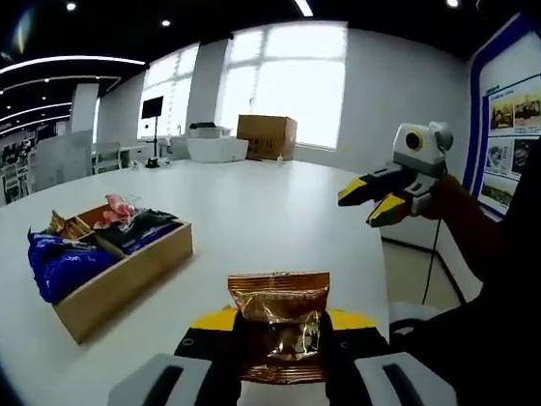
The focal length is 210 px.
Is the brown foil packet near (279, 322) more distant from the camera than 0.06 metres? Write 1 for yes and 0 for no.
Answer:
1
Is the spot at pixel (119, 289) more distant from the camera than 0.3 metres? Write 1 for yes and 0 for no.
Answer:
0
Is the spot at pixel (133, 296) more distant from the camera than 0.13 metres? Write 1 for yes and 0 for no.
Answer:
1
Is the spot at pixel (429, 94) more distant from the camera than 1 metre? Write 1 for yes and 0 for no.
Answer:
1
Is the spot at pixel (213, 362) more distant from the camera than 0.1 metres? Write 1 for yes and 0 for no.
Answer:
0
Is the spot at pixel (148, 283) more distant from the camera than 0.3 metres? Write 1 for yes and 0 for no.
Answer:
0
